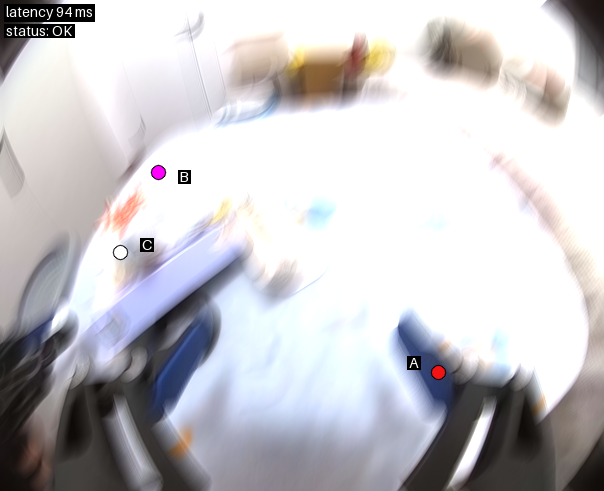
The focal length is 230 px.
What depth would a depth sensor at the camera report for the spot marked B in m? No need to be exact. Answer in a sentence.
Measured from the camera, the spot marked B is 0.37 metres away.
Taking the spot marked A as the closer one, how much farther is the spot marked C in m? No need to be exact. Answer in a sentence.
The front-to-back separation from the spot marked A back to the spot marked C is 0.07 metres.
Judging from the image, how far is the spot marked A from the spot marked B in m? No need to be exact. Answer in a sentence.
The spot marked A and the spot marked B are 0.49 metres apart.
